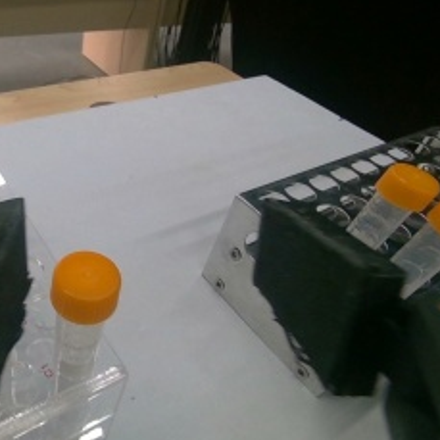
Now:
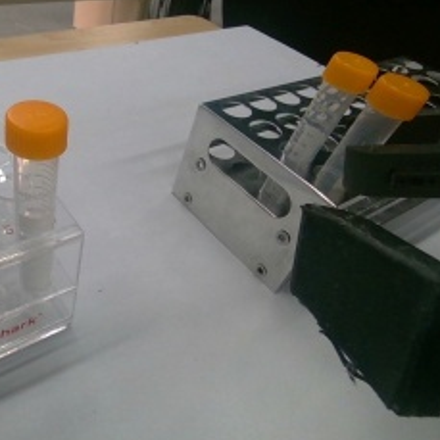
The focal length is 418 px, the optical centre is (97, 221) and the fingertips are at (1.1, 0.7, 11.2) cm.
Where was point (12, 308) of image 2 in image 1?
out of view
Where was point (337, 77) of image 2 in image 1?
[392, 193]
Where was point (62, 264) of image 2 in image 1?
[102, 403]
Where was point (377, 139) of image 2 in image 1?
[437, 259]
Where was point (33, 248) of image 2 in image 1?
[74, 397]
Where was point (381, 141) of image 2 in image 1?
out of view
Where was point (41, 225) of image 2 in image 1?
[82, 370]
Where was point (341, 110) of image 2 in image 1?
[394, 222]
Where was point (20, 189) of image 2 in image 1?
[62, 341]
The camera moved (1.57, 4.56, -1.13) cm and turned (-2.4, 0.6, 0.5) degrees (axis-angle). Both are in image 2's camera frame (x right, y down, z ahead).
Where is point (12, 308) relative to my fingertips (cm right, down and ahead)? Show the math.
Match in image 1: out of view, so can't triangulate
Depth ≈ 18.2 cm
Right of the camera = (x - centre x) · depth / focal length = (12 - 97) · 18.2 / 418 = -3.7 cm
Down from the camera = (y - centre y) · depth / focal length = (308 - 221) · 18.2 / 418 = 3.8 cm
Offset = (right, down, depth) - fingertips = (-3.7, 3.8, 18.2) - (1.1, 0.7, 11.2) = (-4.8, 3.1, 7.0) cm
Between the fingers? no
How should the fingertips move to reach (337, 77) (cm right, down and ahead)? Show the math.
Match in image 1: (392, 193)
Lens distortion: small
With the camera's turn undone = (392, 193) rotated by (2.4, -0.6, -0.5) degrees = (386, 173)
Parallax in y = 173 - 77 = 96 px
Pixels from centre = 173 - 221 = -48 px
Depth = (focal length · move down - pixels from centre · move ahead) / parallax = (418 · 4.56 - (-48) · (-1.13)) / 96 = (1906.08 - 54.24) / 96 = 1851.84 / 96 = 19.3 cm
Right of the camera = (x - centre x) · depth / focal length = (337 - 97) · 19.3 / 418 = 11.1 cm
Down from the camera = (y - centre y) · depth / focal length = (77 - 221) · 19.3 / 418 = -6.6 cm
Offset = (right, down, depth) - fingertips = (11.1, -6.6, 19.3) - (1.1, 0.7, 11.2) = (10.0, -7.3, 8.1) cm
Between the fingers? no
